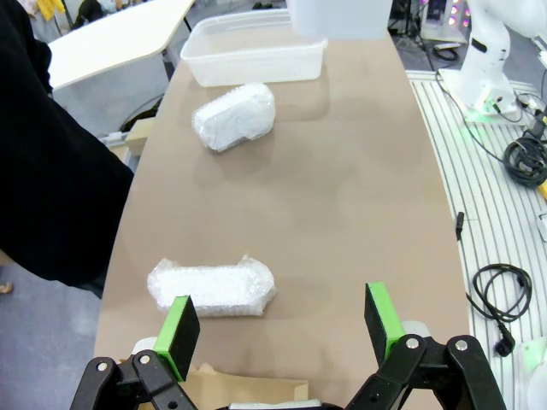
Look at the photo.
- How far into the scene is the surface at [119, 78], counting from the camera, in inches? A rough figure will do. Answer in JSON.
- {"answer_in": 93}
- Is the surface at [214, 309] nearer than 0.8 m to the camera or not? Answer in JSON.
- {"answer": true}
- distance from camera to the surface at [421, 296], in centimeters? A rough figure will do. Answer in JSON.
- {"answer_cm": 41}
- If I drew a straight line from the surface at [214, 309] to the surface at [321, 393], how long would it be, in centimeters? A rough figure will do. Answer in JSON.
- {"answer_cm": 19}
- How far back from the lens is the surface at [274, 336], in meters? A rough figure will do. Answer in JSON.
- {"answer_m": 0.41}
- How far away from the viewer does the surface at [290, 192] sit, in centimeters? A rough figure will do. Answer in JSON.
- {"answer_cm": 53}
